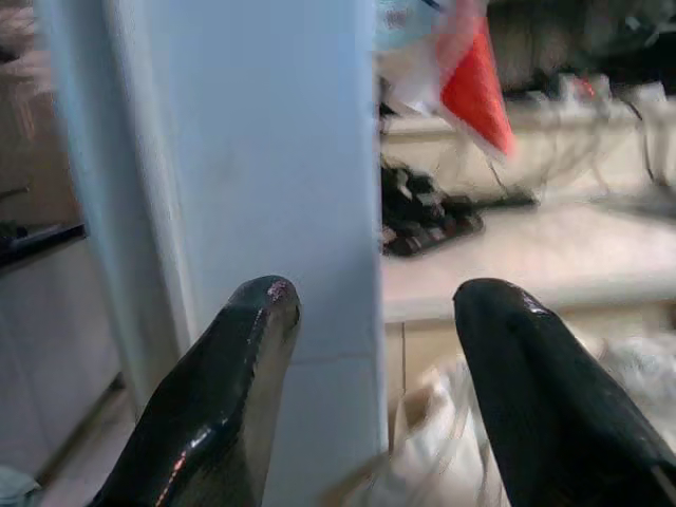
Of the two, pixel [474, 93] and pixel [199, 404], the farther is pixel [474, 93].
The distance between the lens and pixel [218, 155] is 10.9 inches.
As far as I can tell, pixel [539, 352] is 2.6 inches from the camera.
Seen from the camera, of pixel [587, 120] and pixel [400, 469] the further one is pixel [587, 120].
Pixel [246, 90] appears at a camera distance of 10.6 inches.
A straight line from pixel [474, 93] to pixel [199, 404] would be 17.2 inches long.
From pixel [539, 352] to pixel [218, 155] it is 9.9 inches.
